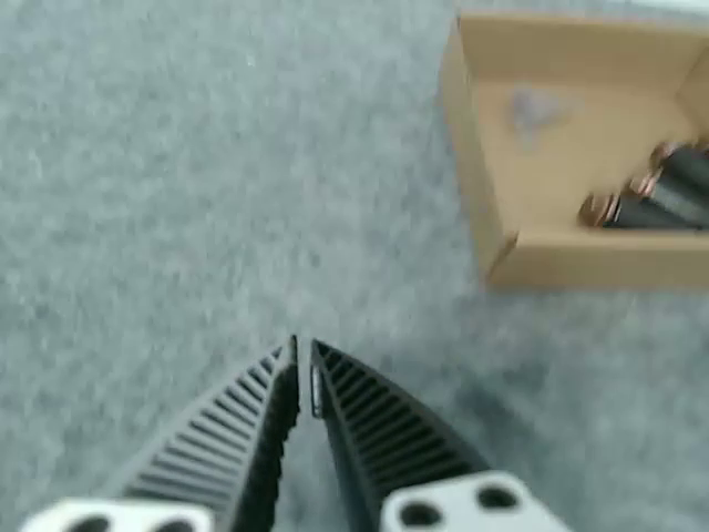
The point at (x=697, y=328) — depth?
About 21.1 centimeters.
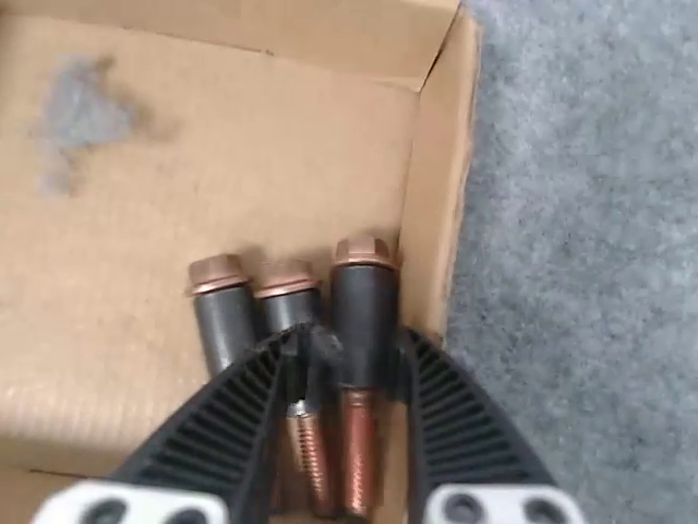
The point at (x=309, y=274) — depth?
About 14.5 centimeters.
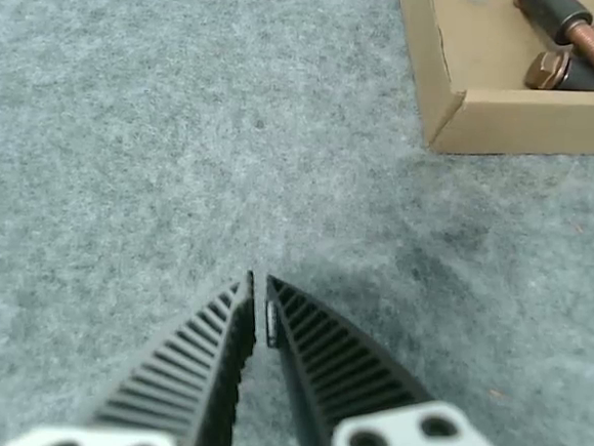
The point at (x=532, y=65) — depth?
About 21.0 centimeters.
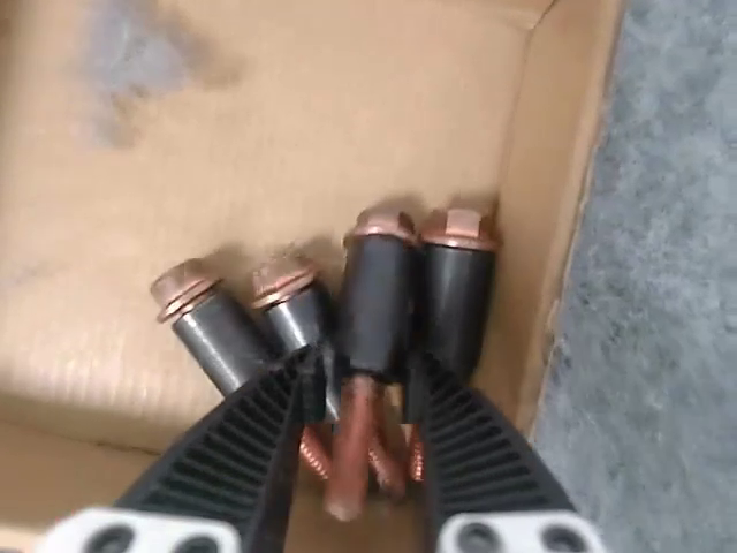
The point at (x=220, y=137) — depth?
About 14.4 centimeters.
